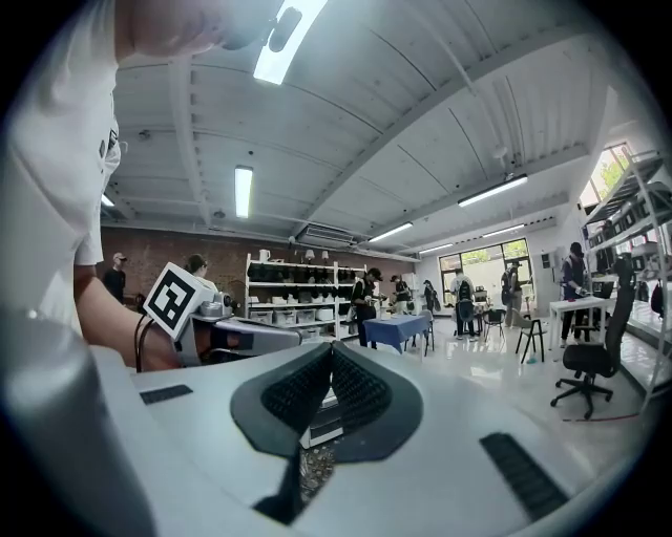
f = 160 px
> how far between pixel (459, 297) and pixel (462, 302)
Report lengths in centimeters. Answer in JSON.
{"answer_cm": 14}
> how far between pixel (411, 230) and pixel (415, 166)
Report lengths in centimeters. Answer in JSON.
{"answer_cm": 250}
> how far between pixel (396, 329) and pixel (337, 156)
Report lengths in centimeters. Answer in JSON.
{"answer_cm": 234}
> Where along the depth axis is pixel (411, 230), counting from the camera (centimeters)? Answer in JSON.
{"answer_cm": 420}
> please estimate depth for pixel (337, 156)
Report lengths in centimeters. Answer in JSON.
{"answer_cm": 181}
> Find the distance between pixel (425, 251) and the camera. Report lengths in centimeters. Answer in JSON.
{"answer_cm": 518}
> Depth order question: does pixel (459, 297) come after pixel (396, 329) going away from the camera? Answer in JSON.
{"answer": true}
